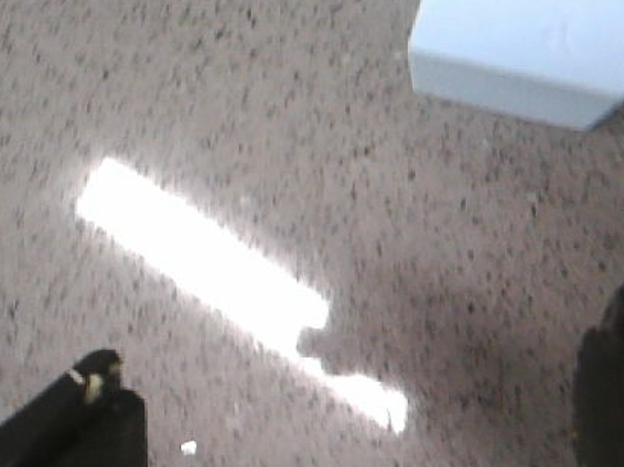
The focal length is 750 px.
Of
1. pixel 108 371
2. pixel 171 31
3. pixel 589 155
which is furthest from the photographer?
pixel 171 31

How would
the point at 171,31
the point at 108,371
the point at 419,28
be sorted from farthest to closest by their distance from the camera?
the point at 171,31
the point at 419,28
the point at 108,371

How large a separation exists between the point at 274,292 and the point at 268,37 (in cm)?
9.1

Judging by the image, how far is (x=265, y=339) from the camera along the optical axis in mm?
264

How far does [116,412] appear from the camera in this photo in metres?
0.108

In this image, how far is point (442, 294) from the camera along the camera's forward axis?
25.6cm

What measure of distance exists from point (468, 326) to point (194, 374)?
9.7 centimetres

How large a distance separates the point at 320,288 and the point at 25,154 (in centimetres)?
11.9

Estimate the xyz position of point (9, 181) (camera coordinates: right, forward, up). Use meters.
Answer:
(-0.110, 0.279, 0.019)

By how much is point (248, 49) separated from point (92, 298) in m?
0.106

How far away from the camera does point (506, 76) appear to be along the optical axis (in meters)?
0.198

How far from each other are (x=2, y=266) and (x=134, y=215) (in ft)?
0.173

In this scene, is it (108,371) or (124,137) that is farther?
(124,137)

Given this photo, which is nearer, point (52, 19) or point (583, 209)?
point (583, 209)

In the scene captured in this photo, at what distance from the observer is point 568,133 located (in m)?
0.250

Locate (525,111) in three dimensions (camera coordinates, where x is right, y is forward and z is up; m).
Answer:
(0.069, 0.239, 0.039)

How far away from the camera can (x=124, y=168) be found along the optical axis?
27.3cm

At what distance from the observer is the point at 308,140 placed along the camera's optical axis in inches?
10.37

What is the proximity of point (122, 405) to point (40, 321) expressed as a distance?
0.596 feet

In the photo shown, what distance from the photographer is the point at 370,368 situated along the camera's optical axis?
0.259 meters

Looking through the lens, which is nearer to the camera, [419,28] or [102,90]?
[419,28]

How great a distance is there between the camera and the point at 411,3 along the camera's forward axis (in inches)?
10.17

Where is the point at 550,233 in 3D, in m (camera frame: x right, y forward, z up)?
(0.080, 0.251, 0.000)
